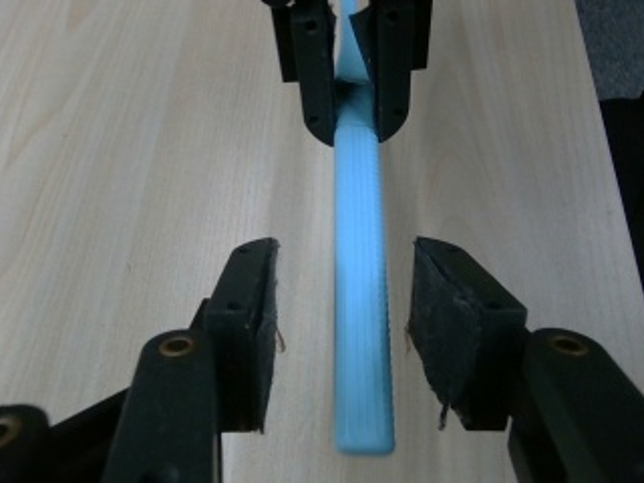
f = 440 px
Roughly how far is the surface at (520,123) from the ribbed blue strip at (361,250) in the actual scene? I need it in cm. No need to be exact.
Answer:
Approx. 13 cm.
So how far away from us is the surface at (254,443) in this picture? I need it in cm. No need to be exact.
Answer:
Approx. 14 cm.
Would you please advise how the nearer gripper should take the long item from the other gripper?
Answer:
Close gently on its sides before the other releases.
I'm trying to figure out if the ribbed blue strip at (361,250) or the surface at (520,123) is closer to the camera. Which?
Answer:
The ribbed blue strip at (361,250).
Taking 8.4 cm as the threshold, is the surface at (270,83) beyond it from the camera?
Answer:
Yes.
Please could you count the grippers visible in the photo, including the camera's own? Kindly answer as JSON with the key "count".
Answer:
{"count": 2}
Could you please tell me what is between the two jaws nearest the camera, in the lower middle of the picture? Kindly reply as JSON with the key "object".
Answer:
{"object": "long light blue ribbed strip"}
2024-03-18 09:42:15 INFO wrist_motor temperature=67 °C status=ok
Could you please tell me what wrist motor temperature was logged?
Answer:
The logged wrist motor temperature was 67 °C.
